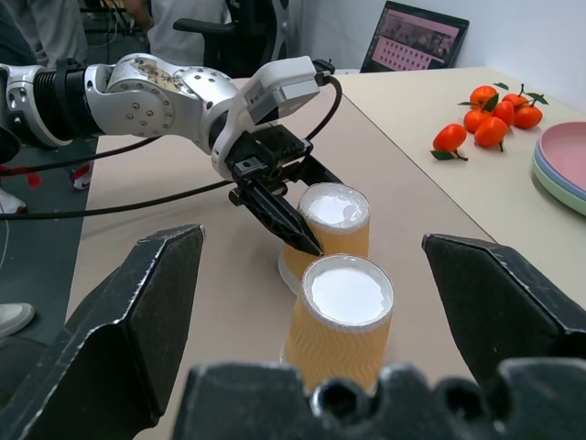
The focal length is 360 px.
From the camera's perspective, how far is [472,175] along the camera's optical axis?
47.4 centimetres

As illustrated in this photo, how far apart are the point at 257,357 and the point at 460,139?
0.391m

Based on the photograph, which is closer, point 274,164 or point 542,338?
point 542,338

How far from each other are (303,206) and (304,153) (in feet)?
0.187

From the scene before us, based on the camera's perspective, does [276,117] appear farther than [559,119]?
No

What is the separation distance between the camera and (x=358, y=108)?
61.6cm

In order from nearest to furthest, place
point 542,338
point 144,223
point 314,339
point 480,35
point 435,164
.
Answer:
point 542,338, point 314,339, point 144,223, point 435,164, point 480,35

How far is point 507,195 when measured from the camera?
1.442 ft

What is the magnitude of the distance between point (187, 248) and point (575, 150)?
58.2 centimetres

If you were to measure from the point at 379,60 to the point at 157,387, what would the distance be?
1.175 metres

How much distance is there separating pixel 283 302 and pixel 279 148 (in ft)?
0.405

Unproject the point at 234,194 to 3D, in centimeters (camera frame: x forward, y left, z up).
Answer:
(29.3, 4.3, 1.9)

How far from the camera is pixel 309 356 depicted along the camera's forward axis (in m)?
0.214

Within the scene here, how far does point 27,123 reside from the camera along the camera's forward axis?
11.21 inches

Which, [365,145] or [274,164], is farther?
[365,145]

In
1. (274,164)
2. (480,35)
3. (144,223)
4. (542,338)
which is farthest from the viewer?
(480,35)

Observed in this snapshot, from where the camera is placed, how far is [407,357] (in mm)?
264

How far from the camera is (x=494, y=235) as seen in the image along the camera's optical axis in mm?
380

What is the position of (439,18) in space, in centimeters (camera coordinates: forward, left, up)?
(87.9, -37.4, 49.1)

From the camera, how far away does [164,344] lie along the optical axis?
0.228 ft

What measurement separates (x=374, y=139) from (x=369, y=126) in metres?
0.041

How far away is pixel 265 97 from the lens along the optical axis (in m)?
0.235

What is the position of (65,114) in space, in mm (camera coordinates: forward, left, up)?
(290, 181, 85)
